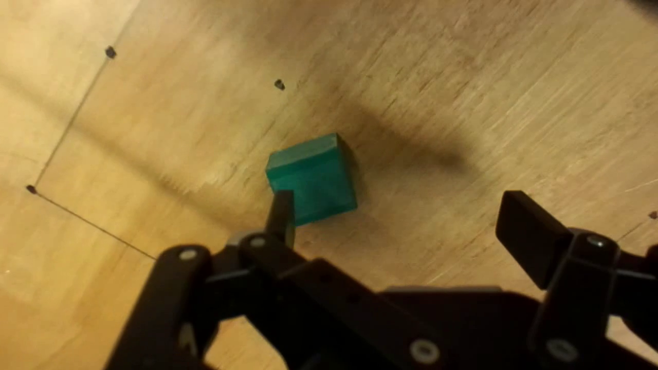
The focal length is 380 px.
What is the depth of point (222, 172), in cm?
22.8
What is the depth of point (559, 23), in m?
0.193
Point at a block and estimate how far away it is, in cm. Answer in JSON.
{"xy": [320, 179], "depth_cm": 19.1}
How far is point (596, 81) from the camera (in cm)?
20.2
